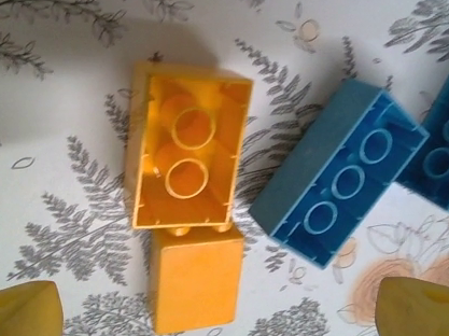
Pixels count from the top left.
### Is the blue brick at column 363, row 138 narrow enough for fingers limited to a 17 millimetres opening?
No

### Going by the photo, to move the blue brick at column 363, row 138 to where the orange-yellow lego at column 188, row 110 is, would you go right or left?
Left

